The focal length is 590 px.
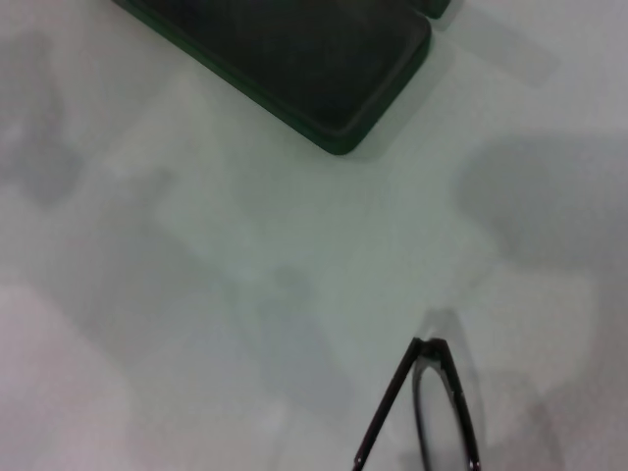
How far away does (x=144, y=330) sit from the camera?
0.229 meters

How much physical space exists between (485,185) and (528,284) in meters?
0.040

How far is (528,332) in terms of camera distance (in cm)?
21.5

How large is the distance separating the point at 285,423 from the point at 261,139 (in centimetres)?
11.1

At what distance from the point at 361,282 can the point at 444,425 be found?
0.059 metres

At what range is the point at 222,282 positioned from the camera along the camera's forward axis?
0.230 meters

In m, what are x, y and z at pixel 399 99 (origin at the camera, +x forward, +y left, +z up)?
(0.240, -0.032, 0.055)

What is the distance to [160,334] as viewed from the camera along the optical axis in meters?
0.228

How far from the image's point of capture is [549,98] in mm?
234

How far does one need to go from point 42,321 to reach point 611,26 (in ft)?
0.831

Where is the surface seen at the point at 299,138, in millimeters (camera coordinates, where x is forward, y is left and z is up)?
(240, 8, 40)

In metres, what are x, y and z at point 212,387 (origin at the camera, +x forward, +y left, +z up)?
(0.221, 0.040, -0.056)

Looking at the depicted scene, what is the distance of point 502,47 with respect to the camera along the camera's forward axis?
24.1 centimetres

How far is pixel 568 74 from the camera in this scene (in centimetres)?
23.6

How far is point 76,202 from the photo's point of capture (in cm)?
24.3

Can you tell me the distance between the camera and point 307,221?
232 millimetres

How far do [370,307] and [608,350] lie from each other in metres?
0.085

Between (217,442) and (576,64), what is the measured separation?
0.200 m
